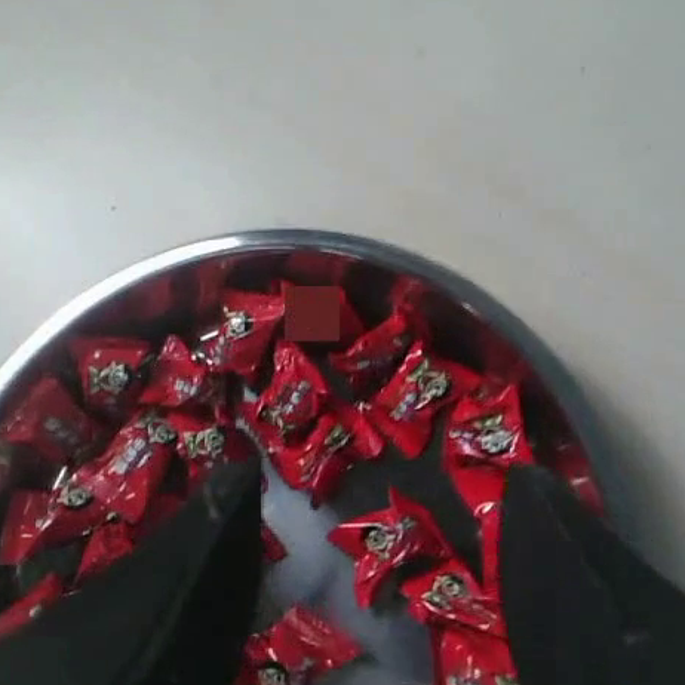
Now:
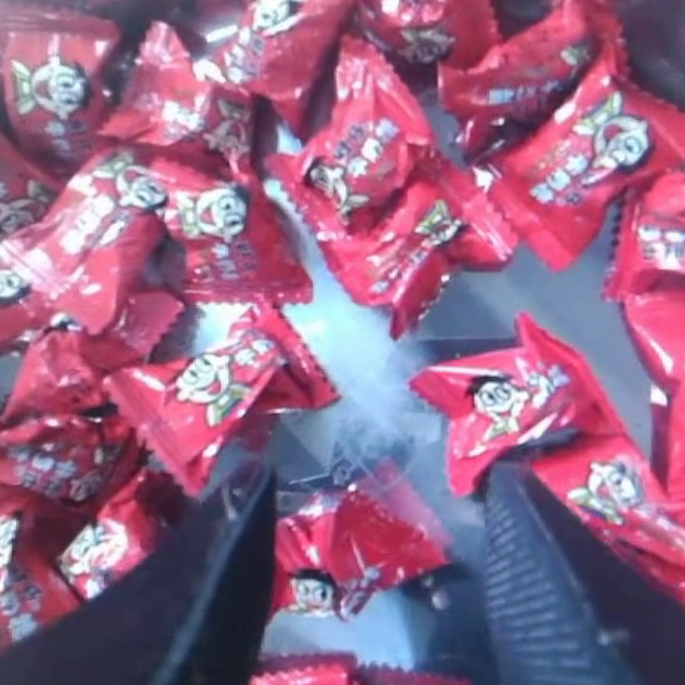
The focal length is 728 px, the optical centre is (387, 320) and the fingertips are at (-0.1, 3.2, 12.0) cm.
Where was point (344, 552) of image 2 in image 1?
[291, 648]
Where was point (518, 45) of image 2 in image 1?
[372, 335]
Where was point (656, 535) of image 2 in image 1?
[471, 614]
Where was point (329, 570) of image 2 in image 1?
[282, 660]
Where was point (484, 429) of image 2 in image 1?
[372, 561]
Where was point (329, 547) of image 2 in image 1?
[282, 645]
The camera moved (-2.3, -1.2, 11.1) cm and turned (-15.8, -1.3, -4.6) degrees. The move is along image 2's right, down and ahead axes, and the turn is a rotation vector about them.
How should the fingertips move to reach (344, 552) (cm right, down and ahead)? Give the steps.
In image 1: (291, 648)
Lens distortion: small
Corrected for the turn = (291, 648) rotated by (15.8, 1.3, 4.6) degrees = (298, 421)
Disparity in y = 421 - 552 = -131 px
Pixels from centre = 421 - 320 = 101 px
Depth = (focal length * move down - pixels from centre * move ahead) / disparity = (728 * (-1.2) - 101 * 11.1) / (-131) = (-873.6 - 1121.1) / (-131) = -1994.7 / (-131) = 15.2 cm
Right of the camera = (x - centre x) * depth / focal length = (344 - 387) * 15.2 / 728 = -0.9 cm
Down from the camera = (y - centre y) * depth / focal length = (552 - 320) * 15.2 / 728 = 4.8 cm
Offset = (right, down, depth) - fingertips = (-0.9, 4.8, 15.2) - (-0.1, 3.2, 12.0) = (-0.8, 1.6, 3.2) cm
If I closed now, would that point be between the fingertips? no
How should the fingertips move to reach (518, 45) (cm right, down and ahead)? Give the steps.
In image 1: (372, 335)
Lens distortion: small
Corrected for the turn = (372, 335) rotated by (15.8, 1.3, 4.6) degrees = (395, 130)
Disparity in x = 395 - 518 = -123 px
Pixels from centre = 395 - 387 = 8 px
Depth = (focal length * move right - pixels from centre * move ahead) / disparity = (728 * (-2.3) - 8 * 11.1) / (-123) = (-1674.4 - 88.8) / (-123) = -1763.2 / (-123) = 14.3 cm
Right of the camera = (x - centre x) * depth / focal length = (518 - 387) * 14.3 / 728 = 2.6 cm
Down from the camera = (y - centre y) * depth / focal length = (45 - 320) * 14.3 / 728 = -5.4 cm
Offset = (right, down, depth) - fingertips = (2.6, -5.4, 14.3) - (-0.1, 3.2, 12.0) = (2.7, -8.6, 2.3) cm
If I closed now, would that point be between the fingertips? no
